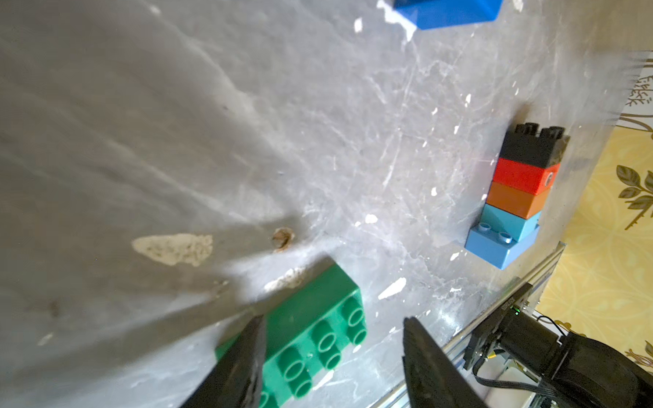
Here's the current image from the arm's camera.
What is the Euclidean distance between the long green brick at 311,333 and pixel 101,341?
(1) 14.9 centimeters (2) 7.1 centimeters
(2) 7.1 centimeters
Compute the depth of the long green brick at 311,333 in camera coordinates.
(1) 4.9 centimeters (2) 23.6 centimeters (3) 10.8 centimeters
(3) 10.8 centimeters
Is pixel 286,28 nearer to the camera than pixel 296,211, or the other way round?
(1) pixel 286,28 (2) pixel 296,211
(1) pixel 286,28
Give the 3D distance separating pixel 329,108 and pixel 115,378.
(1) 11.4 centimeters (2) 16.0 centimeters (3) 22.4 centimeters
(1) 11.4 centimeters
